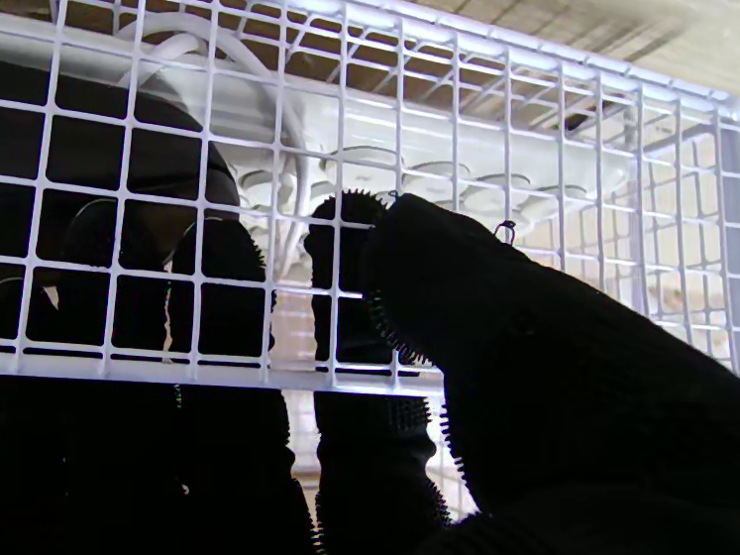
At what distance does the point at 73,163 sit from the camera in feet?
0.376

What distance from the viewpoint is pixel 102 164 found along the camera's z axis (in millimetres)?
117

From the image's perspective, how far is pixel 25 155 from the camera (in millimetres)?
112

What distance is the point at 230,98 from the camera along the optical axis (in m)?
0.128

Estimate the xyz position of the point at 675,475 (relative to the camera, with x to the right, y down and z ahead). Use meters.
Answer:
(0.030, 0.020, 0.061)

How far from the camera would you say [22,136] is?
111 millimetres

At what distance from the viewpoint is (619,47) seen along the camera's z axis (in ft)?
0.590

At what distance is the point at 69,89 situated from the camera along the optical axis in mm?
113

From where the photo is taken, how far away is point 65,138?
0.113 meters

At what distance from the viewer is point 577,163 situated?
0.184 meters
